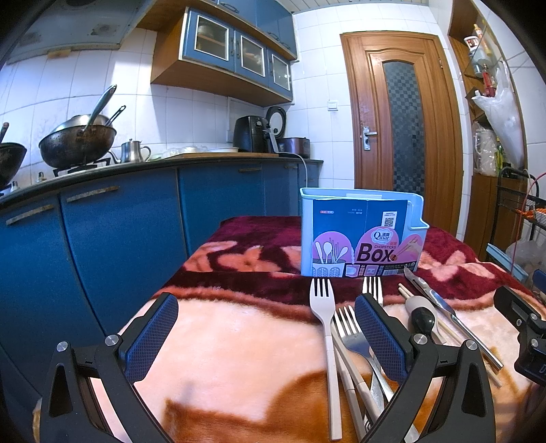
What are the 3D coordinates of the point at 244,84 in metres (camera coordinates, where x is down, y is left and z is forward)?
(-0.971, 0.156, 1.125)

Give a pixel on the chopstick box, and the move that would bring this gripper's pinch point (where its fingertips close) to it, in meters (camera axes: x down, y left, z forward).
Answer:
(362, 235), offset (-0.031, -0.114, 0.108)

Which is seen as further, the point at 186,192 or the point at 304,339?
the point at 186,192

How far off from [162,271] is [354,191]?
60.5cm

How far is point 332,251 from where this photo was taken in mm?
256

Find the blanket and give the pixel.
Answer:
(239, 358)

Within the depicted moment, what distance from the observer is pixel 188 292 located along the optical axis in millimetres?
245

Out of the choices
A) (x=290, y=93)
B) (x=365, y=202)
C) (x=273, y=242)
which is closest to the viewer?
(x=365, y=202)

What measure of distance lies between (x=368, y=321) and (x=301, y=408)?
7.8cm

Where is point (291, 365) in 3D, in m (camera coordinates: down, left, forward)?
(0.104, -0.018, 0.141)

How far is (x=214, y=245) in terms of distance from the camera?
0.392m

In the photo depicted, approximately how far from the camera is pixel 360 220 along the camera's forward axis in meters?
0.232

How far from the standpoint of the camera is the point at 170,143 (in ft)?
3.486

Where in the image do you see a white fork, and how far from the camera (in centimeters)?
(324, 327), 16.4 centimeters

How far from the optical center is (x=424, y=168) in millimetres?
1146

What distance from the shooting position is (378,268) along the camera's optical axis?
257mm

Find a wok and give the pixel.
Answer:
(77,143)

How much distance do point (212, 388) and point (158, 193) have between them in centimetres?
58.5

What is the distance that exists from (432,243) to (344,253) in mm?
261

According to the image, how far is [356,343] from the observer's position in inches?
5.98

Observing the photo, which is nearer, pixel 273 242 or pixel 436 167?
pixel 273 242
